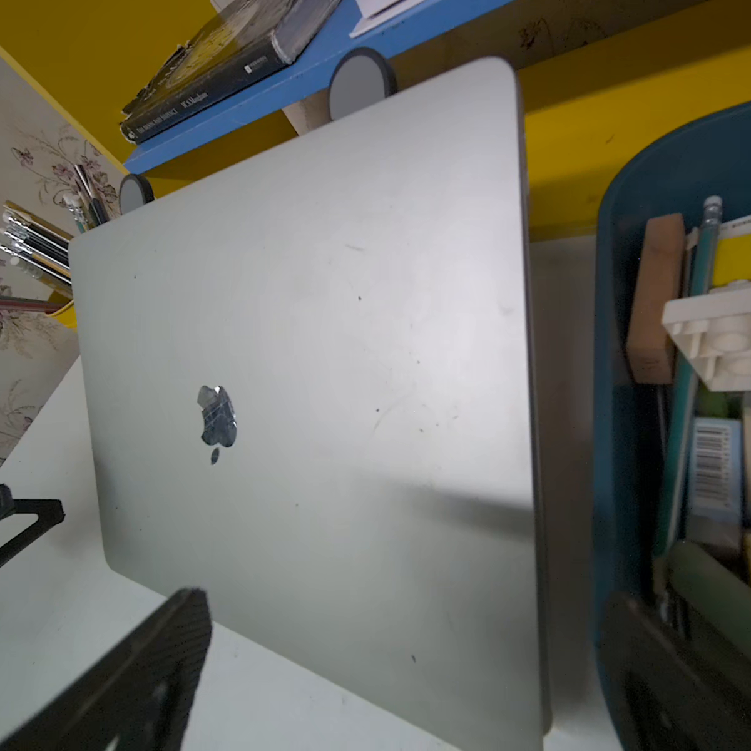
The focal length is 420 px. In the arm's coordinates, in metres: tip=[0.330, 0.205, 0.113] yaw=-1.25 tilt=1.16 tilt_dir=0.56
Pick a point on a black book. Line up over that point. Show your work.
Black book: at (258, 35)
Going straight down, the gripper lands at: (480, 643)
Offset right in the picture ≈ -0.070 m
Offset up in the picture ≈ 0.294 m
Picture right, in the arm's axes = (cos(yaw), sin(yaw)) = (cos(-1.25), sin(-1.25)) = (0.315, -0.949)
Picture up, in the arm's axes = (-sin(yaw), cos(yaw)) = (0.949, 0.315)
Move = offset right × picture right + offset up × picture up = -0.070 × (0.315, -0.949) + 0.294 × (0.949, 0.315) = (0.257, 0.159) m
Goal = tip + move = (0.330, 0.205) + (0.257, 0.159) = (0.587, 0.364) m
Length of the move = √(0.257² + 0.159²) = 0.302 m
Already lined up (within 0.02 m)? 0.302 ≥ 0.02, so no
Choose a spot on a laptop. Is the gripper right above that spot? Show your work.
Laptop: at (304, 301)
Going straight down, the gripper lands at: (480, 643)
Offset right in the picture ≈ -0.037 m
Offset up in the picture ≈ 0.103 m
Picture right, in the arm's axes = (cos(yaw), sin(yaw)) = (cos(-1.25), sin(-1.25)) = (0.315, -0.949)
Picture up, in the arm's axes = (-sin(yaw), cos(yaw)) = (0.949, 0.315)
Move = offset right × picture right + offset up × picture up = -0.037 × (0.315, -0.949) + 0.103 × (0.949, 0.315) = (0.086, 0.068) m
Goal = tip + move = (0.330, 0.205) + (0.086, 0.068) = (0.416, 0.273) m
Length of the move = √(0.086² + 0.068²) = 0.110 m
Lined up (within 0.02 m)? 0.110 ≥ 0.02, so no
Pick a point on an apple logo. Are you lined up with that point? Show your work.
Apple logo: at (212, 397)
Going straight down, the gripper lands at: (480, 643)
Offset right in the picture ≈ -0.109 m
Offset up in the picture ≈ 0.095 m
Picture right, in the arm's axes = (cos(yaw), sin(yaw)) = (cos(-1.25), sin(-1.25)) = (0.315, -0.949)
Picture up, in the arm's axes = (-sin(yaw), cos(yaw)) = (0.949, 0.315)
Move = offset right × picture right + offset up × picture up = -0.109 × (0.315, -0.949) + 0.095 × (0.949, 0.315) = (0.056, 0.133) m
Goal = tip + move = (0.330, 0.205) + (0.056, 0.133) = (0.386, 0.338) m
Length of the move = √(0.056² + 0.133²) = 0.144 m
Lined up (within 0.02 m)? 0.144 ≥ 0.02, so no
